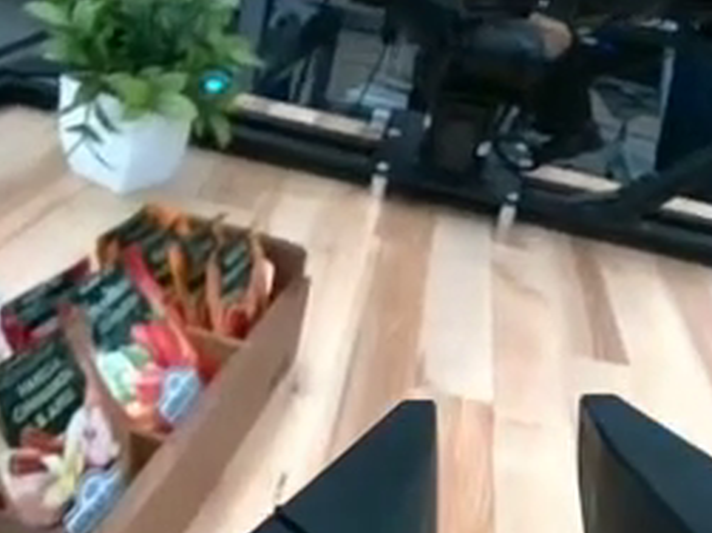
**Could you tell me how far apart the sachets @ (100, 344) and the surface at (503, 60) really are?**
I get 449 millimetres.

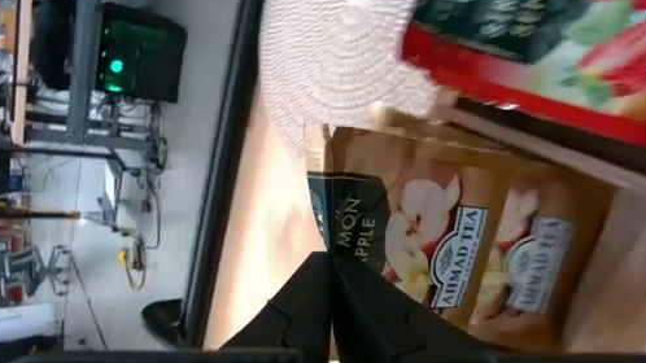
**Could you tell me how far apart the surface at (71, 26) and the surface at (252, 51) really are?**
I get 2142 millimetres.

